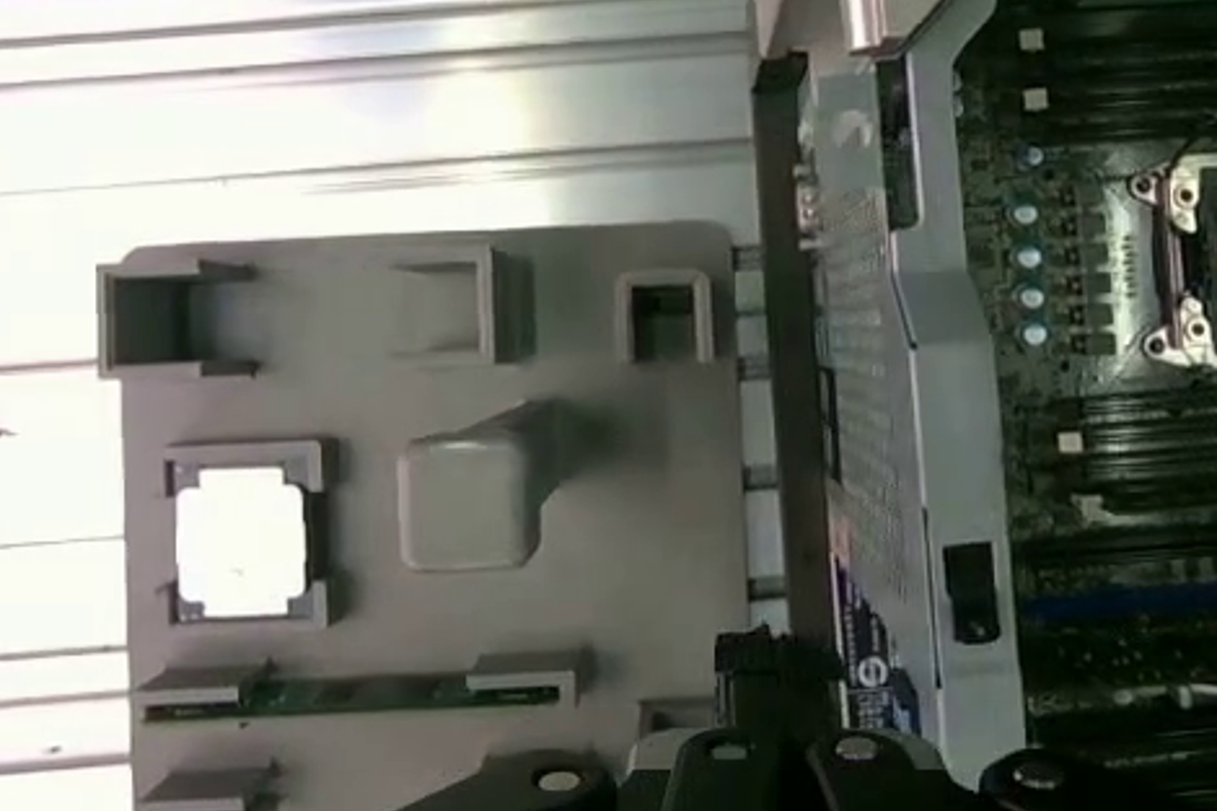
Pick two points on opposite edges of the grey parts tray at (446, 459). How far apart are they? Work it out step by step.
Real size ~ 21.6 cm
Opposite edges: (129, 546), (741, 516)
Size in the image = sqrt((741 - 129)**2 + (546 - 516)**2) = 613 px
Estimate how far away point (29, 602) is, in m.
0.363
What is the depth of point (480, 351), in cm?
32.6
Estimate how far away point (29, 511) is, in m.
0.364
